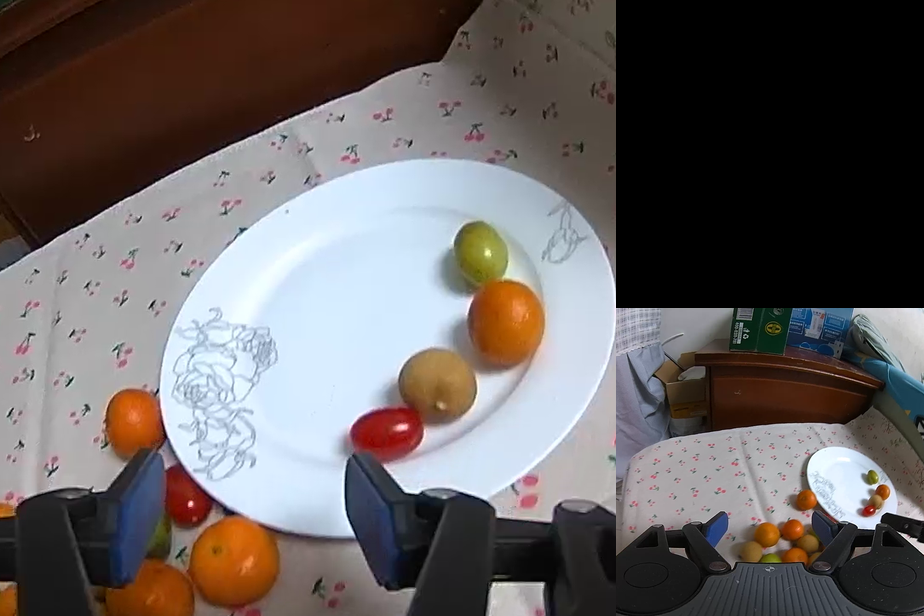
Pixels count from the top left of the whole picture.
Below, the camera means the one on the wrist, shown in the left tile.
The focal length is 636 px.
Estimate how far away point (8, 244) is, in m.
0.688
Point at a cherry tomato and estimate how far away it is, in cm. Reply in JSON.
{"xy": [386, 432], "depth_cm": 21.7}
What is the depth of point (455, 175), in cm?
30.3
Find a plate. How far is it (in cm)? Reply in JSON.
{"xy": [343, 254], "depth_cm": 31.3}
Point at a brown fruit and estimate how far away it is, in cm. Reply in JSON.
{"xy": [437, 385], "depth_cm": 21.3}
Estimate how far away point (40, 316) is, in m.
0.400
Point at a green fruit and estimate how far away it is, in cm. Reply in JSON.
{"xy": [482, 251], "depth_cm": 25.0}
